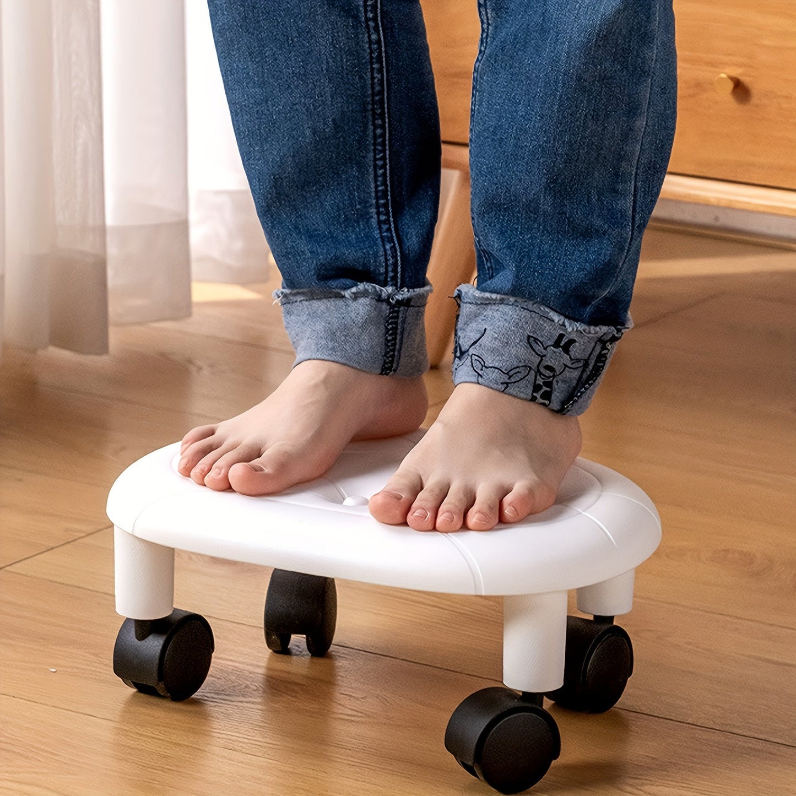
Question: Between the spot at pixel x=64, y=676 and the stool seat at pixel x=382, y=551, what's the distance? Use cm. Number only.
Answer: 22.7

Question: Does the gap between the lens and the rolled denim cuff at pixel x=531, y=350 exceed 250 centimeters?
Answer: no

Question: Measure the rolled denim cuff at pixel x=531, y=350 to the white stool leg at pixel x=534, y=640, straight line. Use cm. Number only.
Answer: 16.7

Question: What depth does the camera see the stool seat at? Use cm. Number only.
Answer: 98.2

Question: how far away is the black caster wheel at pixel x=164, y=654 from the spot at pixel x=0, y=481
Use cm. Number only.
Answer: 38.4

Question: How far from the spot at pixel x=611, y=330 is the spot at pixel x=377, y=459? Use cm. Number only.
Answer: 15.4

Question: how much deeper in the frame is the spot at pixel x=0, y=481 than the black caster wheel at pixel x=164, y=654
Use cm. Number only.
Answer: 34.1

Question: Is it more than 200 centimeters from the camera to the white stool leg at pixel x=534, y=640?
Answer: no

